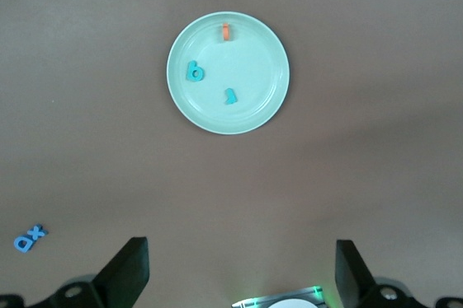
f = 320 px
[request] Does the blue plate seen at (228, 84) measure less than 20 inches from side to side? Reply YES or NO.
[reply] YES
